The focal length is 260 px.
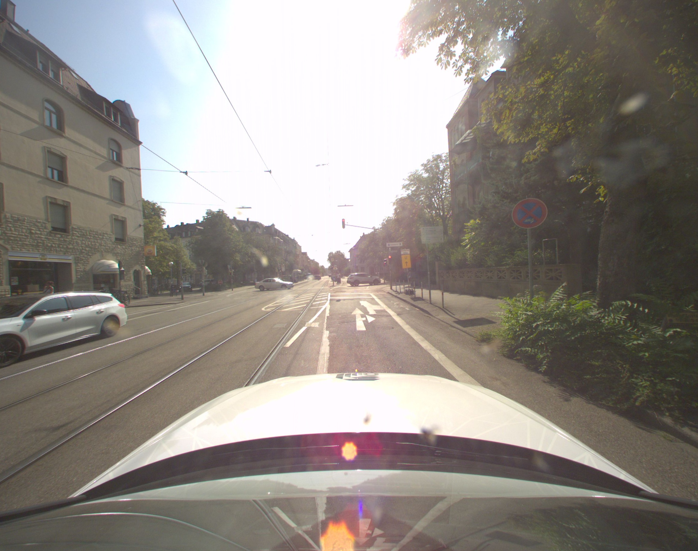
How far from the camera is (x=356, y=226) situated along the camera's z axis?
23935 mm

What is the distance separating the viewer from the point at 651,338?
3.12 metres

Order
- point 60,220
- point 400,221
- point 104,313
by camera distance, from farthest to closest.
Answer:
point 400,221
point 60,220
point 104,313

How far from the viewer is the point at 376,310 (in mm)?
11068

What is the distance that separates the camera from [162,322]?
10.6 meters

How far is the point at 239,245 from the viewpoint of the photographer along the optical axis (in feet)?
148

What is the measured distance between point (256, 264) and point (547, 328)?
6246cm

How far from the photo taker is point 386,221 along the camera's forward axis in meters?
41.8

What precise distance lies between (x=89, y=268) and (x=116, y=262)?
2.68 m

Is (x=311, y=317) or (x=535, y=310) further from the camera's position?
(x=311, y=317)

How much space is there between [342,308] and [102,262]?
21.4 metres

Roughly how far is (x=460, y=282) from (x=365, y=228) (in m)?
10.8

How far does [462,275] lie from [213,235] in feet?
131

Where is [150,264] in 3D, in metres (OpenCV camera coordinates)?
(-23.95, -1.13, 30.78)

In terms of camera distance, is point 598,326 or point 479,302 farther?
point 479,302

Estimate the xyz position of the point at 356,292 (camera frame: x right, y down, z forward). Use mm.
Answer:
(227, 1517, 22354)

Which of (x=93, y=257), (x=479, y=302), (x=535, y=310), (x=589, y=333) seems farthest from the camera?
(x=93, y=257)

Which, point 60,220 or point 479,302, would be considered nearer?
point 479,302

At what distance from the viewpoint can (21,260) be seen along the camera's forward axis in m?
15.5

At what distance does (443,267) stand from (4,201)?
2642 centimetres

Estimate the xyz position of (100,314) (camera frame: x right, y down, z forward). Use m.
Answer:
(-7.44, 1.19, 7.68)

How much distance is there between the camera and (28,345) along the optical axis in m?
5.76

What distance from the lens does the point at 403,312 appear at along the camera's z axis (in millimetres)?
10522
